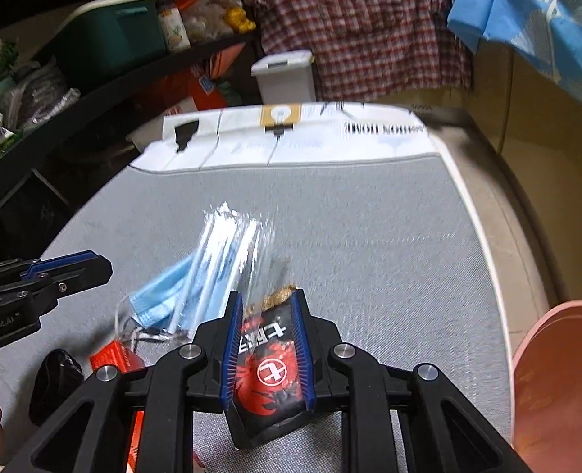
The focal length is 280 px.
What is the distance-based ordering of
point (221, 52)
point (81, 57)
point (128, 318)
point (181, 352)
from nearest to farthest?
point (181, 352)
point (128, 318)
point (81, 57)
point (221, 52)

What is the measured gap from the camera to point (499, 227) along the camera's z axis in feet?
1.93

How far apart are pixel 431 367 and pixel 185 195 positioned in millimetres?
300

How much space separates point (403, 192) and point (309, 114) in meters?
0.20

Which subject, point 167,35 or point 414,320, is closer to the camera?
point 414,320

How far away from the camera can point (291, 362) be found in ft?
0.49

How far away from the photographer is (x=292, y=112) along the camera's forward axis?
14.52 inches

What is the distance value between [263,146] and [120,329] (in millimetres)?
280

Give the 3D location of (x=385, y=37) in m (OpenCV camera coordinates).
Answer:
(0.367, -0.719, 0.778)

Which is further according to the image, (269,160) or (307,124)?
(307,124)

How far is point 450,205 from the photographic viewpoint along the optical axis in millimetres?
213

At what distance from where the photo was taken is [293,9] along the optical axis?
0.77m

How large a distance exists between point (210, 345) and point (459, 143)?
1.13 m

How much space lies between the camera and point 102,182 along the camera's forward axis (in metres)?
0.50

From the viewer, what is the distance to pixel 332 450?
110mm

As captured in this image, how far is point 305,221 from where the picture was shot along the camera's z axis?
238 millimetres

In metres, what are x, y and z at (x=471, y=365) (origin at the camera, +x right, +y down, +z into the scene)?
(0.105, 0.073, 0.121)

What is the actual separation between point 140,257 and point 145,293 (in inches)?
3.18

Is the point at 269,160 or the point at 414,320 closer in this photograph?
the point at 414,320

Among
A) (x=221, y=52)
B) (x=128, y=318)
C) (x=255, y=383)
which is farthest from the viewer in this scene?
(x=221, y=52)

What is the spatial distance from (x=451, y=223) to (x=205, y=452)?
9.28 inches

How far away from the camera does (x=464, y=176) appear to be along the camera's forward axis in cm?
74.7

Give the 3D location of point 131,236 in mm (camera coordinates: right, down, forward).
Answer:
(-171, 1, 263)
